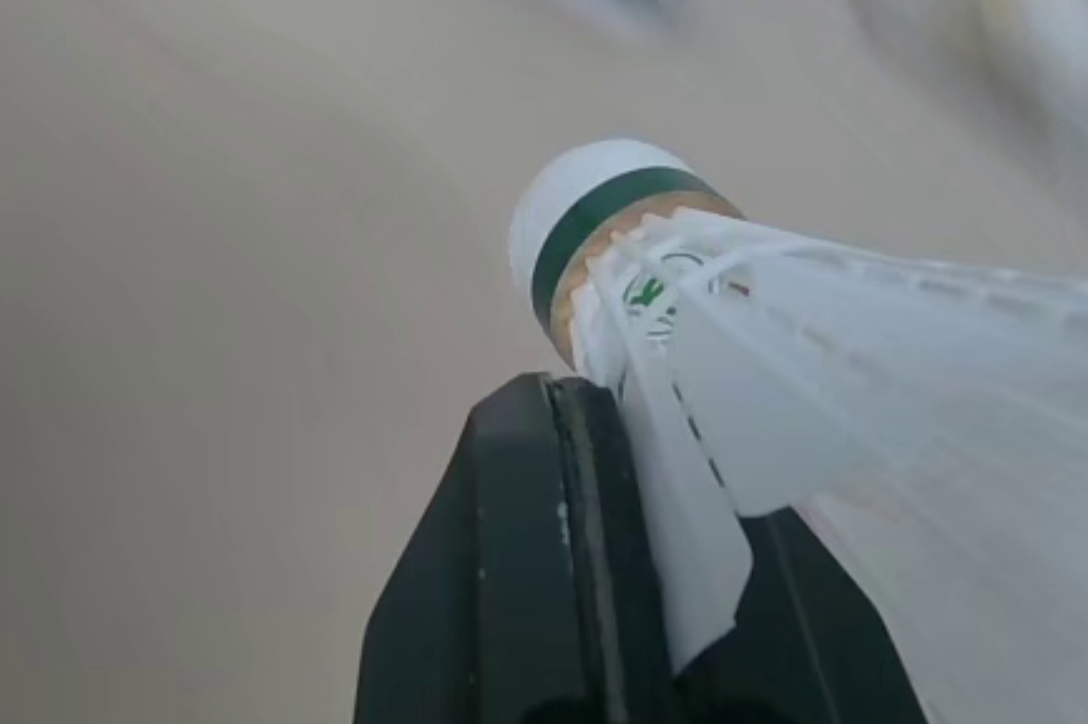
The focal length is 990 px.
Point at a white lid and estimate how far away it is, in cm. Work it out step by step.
Location: (574, 174)
Opposite edges: (511, 250), (648, 143)
Size in the image = sqrt((648 - 511)^2 + (250 - 143)^2) = 174 px
Physical size: about 2.1 cm
Distance = focal length * physical size / size in the image = 990 * 2.1 / 174 = 11.9 cm
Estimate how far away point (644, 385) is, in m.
0.079
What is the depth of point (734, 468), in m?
0.071
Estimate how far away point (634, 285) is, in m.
0.092
